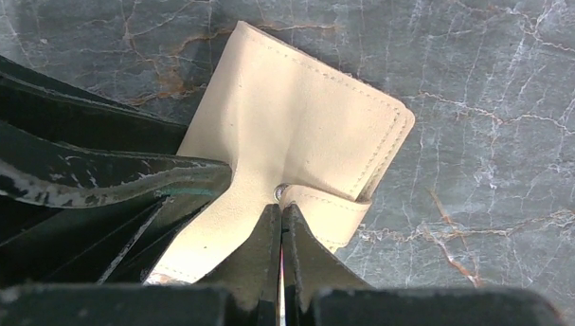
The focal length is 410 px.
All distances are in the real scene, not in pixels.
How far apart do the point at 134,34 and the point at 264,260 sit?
10.7 cm

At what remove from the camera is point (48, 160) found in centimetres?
7.4

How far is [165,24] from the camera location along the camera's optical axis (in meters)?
0.154

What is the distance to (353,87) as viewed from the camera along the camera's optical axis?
0.493ft

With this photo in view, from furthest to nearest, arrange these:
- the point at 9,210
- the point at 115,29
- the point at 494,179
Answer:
the point at 494,179, the point at 115,29, the point at 9,210

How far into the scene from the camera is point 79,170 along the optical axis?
0.082 m

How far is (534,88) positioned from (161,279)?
7.34 inches

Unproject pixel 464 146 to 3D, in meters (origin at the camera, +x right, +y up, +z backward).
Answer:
(0.078, 0.007, -0.180)

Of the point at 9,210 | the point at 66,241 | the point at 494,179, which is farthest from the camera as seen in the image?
the point at 494,179

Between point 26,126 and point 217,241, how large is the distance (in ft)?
0.301

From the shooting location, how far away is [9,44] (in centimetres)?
15.2

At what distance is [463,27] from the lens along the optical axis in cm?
16.2

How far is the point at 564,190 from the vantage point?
0.630ft

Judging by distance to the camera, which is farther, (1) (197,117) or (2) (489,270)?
(2) (489,270)

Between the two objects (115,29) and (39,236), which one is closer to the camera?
(39,236)

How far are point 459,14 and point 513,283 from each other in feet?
0.456

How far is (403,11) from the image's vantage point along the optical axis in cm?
15.9

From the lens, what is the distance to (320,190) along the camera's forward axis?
160 mm

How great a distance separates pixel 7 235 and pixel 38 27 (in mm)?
107

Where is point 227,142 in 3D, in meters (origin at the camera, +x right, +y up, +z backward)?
(-0.023, 0.008, -0.155)

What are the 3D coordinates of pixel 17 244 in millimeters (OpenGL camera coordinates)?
(-55, -17, -82)

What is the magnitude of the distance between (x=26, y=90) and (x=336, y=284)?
8.7 cm

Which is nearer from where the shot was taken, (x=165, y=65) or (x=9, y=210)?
(x=9, y=210)
